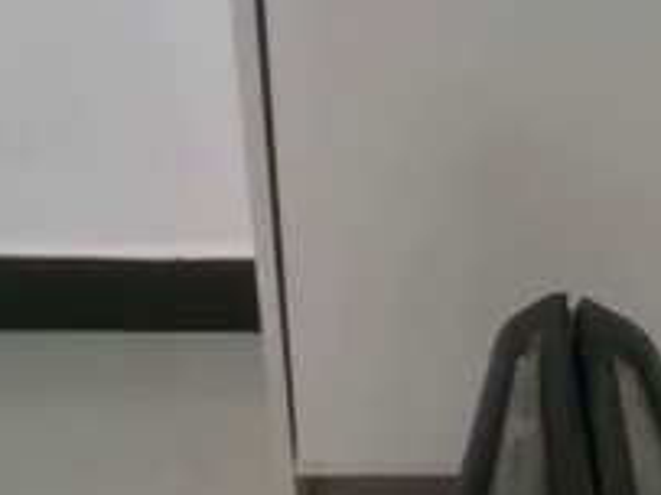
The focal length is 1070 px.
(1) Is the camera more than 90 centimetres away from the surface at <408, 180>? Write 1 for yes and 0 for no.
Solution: 0
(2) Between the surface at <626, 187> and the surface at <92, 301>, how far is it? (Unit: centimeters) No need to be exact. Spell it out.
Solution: fifty-seven centimetres
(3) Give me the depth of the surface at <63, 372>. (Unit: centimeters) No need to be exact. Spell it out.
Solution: ninety-five centimetres
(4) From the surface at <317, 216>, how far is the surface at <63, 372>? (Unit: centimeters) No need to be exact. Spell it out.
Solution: forty-nine centimetres
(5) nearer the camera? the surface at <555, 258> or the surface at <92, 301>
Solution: the surface at <555, 258>
